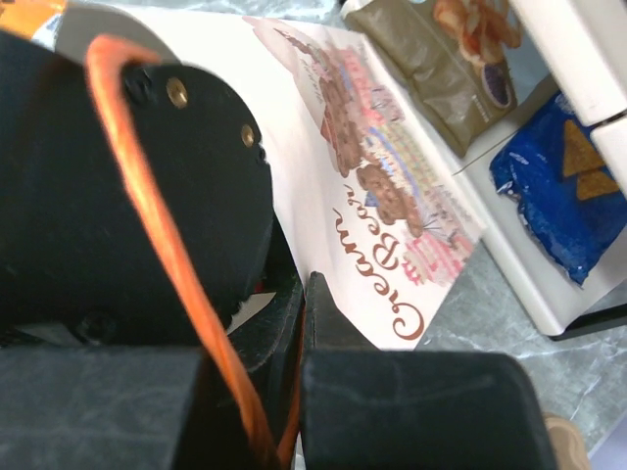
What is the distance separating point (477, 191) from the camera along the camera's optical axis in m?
0.442

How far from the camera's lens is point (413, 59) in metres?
0.400

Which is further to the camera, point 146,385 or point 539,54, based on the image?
point 539,54

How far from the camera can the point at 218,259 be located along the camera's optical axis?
8.8 cm

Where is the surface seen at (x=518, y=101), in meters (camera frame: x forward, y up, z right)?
(0.425, 0.146, 0.220)

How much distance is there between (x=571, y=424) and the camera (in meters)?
0.422

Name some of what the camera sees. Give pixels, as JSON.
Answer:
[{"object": "orange handle", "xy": [147, 176]}]

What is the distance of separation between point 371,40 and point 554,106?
8.64 inches

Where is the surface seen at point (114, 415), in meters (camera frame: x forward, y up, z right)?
(0.031, -0.015, -0.017)

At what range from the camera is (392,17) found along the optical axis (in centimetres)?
39.5

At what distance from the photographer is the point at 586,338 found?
1.616ft

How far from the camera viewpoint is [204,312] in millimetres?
69

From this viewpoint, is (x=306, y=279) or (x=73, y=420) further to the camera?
(x=306, y=279)

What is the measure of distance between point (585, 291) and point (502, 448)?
0.534 m

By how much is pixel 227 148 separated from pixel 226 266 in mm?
28

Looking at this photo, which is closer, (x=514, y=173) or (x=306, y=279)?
(x=306, y=279)

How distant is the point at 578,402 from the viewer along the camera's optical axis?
0.489 m

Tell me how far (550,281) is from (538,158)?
150 mm
